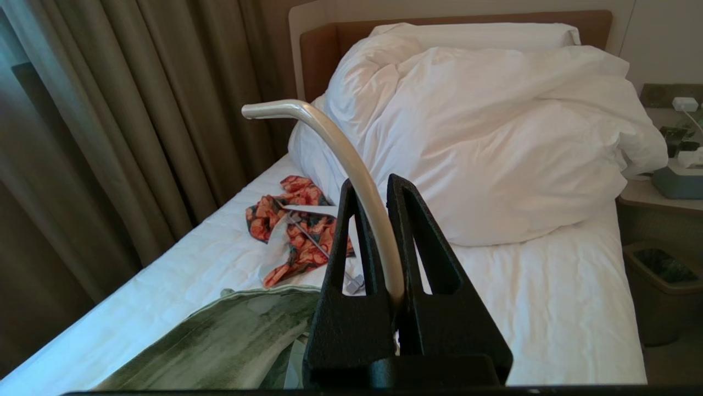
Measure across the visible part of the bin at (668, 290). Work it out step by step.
Physical span ≈ 33.0 cm
Edge pixels: (658, 241), (678, 336)
Span in the image = √((678 − 658)² + (336 − 241)²) = 97 px
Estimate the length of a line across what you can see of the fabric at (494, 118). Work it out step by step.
Physical span ≈ 54.5 cm
Edge pixels: (487, 244), (499, 49)
Span in the image = √((499 − 487)² + (244 − 49)²) = 195 px
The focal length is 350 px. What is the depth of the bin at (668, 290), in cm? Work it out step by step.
Distance from the camera = focal length × physical span ÷ span in the image = 350 × 33.0 ÷ 97 = 119.1 cm
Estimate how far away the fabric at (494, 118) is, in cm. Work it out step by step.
Distance from the camera = focal length × physical span ÷ span in the image = 350 × 54.5 ÷ 195 = 97.8 cm
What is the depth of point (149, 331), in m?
0.83
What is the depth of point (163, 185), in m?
1.63
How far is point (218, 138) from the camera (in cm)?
187.5
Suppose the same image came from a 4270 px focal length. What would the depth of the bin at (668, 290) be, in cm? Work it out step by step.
Distance from the camera = focal length × physical span ÷ span in the image = 4270 × 33.0 ÷ 97 = 1452.7 cm
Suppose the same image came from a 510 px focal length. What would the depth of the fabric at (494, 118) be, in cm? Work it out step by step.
Distance from the camera = focal length × physical span ÷ span in the image = 510 × 54.5 ÷ 195 = 142.5 cm
